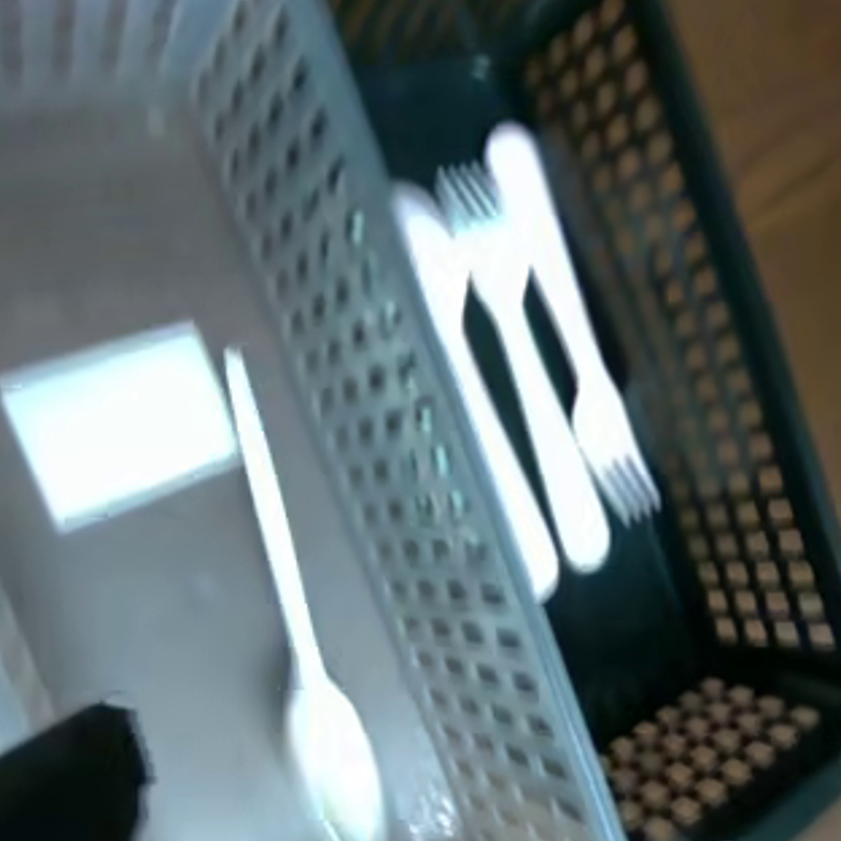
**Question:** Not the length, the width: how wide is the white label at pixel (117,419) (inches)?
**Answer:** 2.3 inches

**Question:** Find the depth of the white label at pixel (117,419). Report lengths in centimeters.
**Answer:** 26.9 centimeters

